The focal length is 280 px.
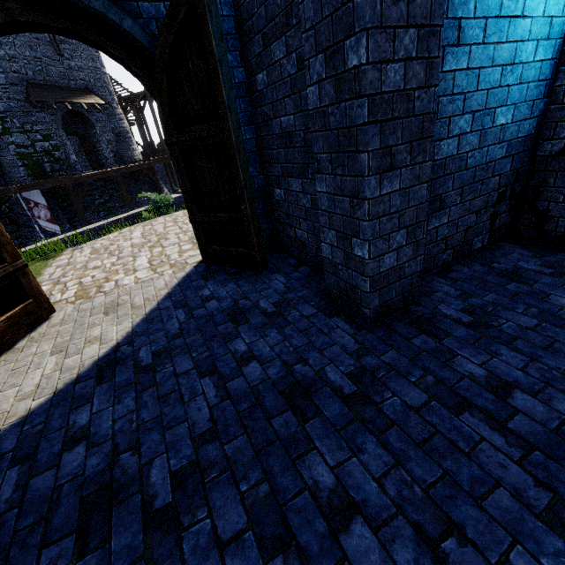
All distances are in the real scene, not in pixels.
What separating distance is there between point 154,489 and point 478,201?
4486 millimetres

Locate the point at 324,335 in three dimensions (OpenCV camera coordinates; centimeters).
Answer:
(44, 56, 296)

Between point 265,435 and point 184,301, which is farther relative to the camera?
point 184,301

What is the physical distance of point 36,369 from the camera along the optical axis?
3201 millimetres

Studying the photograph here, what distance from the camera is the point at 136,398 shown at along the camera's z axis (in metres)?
2.59

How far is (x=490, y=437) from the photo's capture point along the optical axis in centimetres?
183

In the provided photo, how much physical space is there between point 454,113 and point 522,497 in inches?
128

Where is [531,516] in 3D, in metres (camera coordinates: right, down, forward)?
(1.28, 1.21, 1.46)

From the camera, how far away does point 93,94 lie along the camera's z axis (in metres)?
21.9

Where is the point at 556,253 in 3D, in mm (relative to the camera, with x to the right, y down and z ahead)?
(3578, -375, 3688)

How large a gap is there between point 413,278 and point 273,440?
2.17m

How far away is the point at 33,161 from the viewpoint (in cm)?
1836

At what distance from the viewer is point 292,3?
2.80 meters

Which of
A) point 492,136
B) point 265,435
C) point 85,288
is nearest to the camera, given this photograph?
point 265,435

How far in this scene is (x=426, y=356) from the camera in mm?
2504

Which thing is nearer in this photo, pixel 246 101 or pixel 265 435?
pixel 265 435

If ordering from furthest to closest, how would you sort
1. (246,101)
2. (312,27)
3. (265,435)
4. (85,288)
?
1. (85,288)
2. (246,101)
3. (312,27)
4. (265,435)

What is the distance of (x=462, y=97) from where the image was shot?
2.87m

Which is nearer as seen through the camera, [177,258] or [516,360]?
[516,360]

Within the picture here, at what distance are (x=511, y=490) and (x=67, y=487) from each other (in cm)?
280

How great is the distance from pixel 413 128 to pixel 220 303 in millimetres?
2933

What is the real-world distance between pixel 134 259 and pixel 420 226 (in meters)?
5.75

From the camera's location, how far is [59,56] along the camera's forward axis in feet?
65.0
